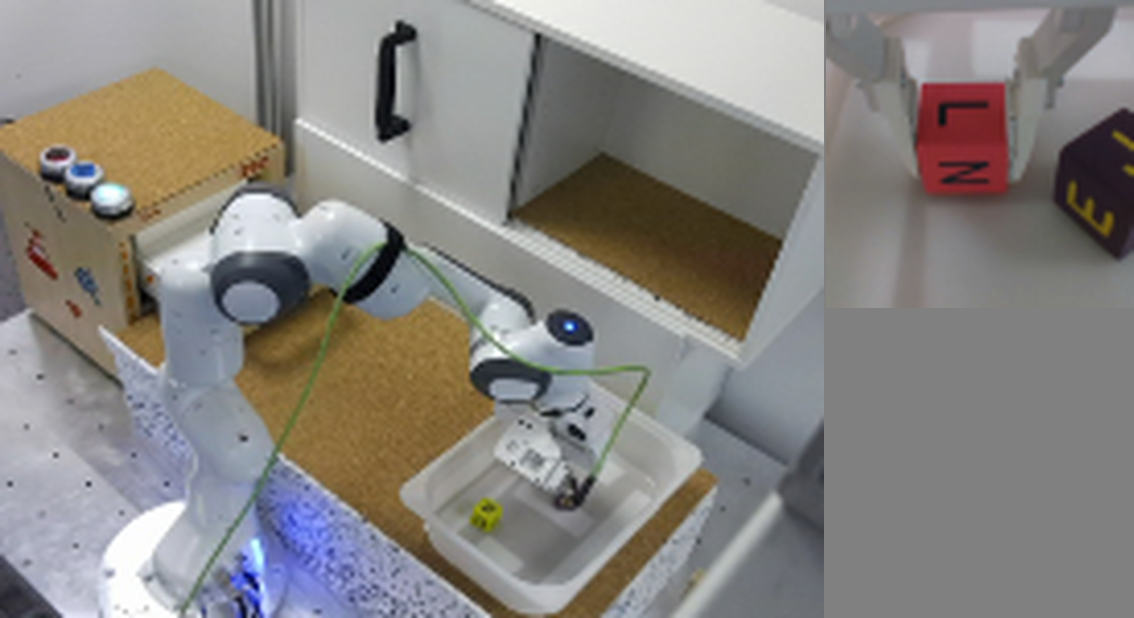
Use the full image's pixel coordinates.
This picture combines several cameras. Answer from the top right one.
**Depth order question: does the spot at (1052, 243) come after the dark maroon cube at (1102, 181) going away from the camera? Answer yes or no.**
yes

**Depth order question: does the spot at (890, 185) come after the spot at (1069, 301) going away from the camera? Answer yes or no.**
yes

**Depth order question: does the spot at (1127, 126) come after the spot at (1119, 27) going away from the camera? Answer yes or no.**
no

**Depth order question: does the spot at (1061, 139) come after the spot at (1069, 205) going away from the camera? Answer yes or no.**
yes

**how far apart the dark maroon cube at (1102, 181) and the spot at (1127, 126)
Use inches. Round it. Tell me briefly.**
Roughly 1 inch.

